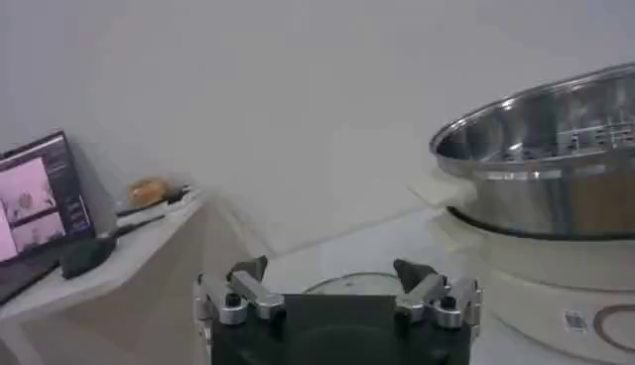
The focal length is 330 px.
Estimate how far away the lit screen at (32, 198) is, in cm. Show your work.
Actual span ≈ 22.6 cm
Opposite edges: (18, 149), (46, 243)
Span in pixels = √((46 − 18)² + (243 − 149)²) = 98 px
Depth = focal length × actual span ÷ span in pixels = 330 × 22.6 ÷ 98 = 76.1 cm
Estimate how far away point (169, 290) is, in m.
0.834
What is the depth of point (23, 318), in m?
0.458
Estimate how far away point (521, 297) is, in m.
0.339
